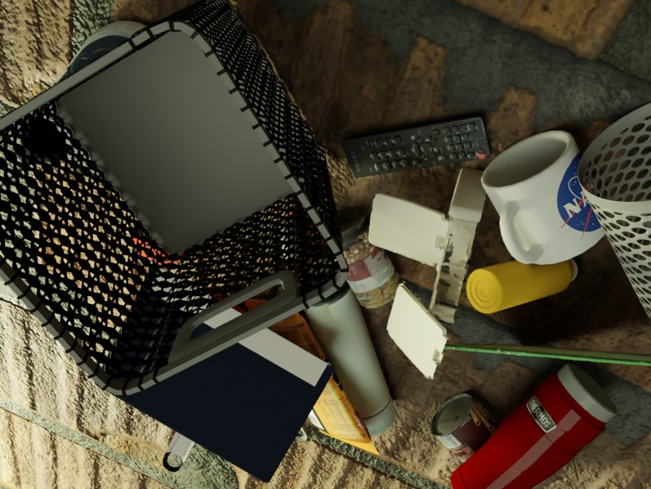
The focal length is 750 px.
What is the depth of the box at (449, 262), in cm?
73.2
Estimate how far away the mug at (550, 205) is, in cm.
69.6
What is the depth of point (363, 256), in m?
0.819
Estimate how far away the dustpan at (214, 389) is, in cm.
90.4
